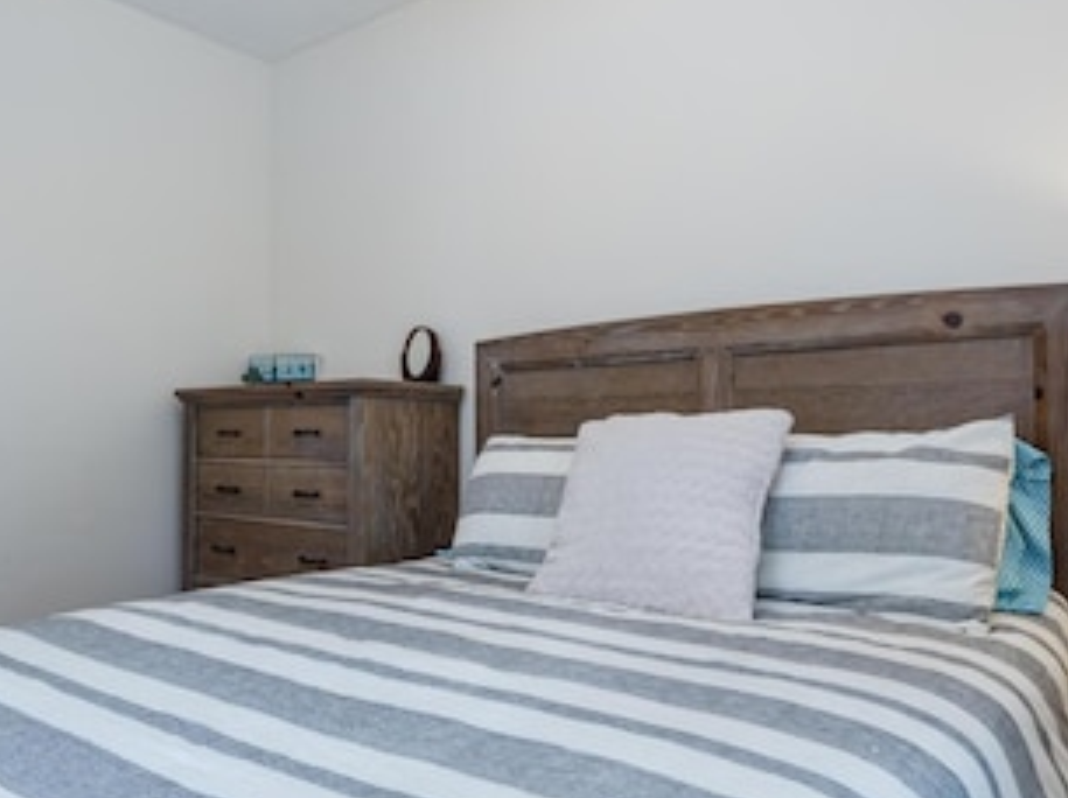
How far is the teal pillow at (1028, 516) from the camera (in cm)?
178.0
